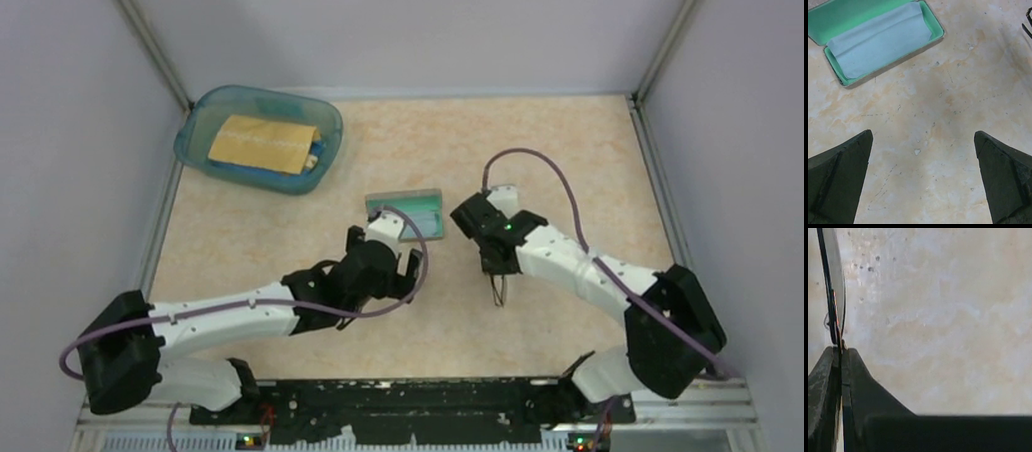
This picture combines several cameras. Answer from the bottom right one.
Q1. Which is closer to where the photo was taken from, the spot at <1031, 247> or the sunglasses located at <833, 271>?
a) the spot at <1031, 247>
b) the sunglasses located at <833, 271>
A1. b

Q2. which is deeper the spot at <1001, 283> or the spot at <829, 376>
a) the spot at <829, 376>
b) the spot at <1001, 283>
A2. b

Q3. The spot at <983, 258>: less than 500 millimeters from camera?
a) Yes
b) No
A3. a

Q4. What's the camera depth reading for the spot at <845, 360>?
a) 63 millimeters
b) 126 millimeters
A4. b

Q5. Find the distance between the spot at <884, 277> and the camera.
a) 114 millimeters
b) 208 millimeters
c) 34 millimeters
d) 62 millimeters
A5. b

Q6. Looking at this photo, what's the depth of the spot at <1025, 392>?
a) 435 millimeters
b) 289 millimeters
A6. b

